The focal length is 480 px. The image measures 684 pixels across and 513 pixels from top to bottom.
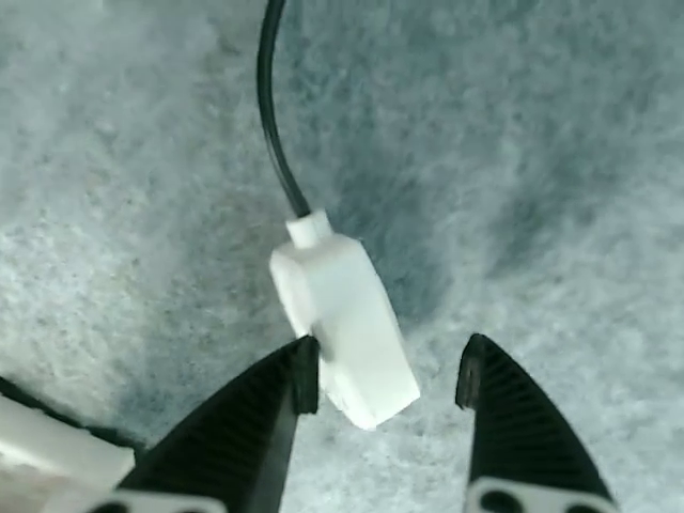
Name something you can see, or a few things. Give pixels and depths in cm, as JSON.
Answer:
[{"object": "white plug", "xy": [342, 320], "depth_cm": 11.4}, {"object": "grey table", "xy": [556, 161], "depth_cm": 12.7}]

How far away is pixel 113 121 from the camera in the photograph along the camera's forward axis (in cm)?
12.2

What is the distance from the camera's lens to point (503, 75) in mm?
119

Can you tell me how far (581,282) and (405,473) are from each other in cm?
9.0

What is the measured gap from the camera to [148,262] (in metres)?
0.138

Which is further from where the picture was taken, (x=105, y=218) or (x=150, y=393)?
(x=150, y=393)

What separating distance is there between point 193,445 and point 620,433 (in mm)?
144

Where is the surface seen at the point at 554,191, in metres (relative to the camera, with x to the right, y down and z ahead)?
(0.054, -0.018, 0.131)

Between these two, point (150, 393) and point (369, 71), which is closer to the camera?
point (369, 71)

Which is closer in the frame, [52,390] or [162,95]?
[162,95]

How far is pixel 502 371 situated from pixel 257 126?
8.4cm

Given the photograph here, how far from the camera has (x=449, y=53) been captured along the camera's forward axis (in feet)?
0.382

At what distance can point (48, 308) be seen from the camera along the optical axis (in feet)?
0.471

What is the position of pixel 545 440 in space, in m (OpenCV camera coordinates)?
(0.035, 0.033, 0.088)

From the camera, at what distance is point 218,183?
12.9 centimetres

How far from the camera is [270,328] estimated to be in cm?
14.7

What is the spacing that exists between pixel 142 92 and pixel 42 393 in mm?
104

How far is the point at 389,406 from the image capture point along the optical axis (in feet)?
0.414
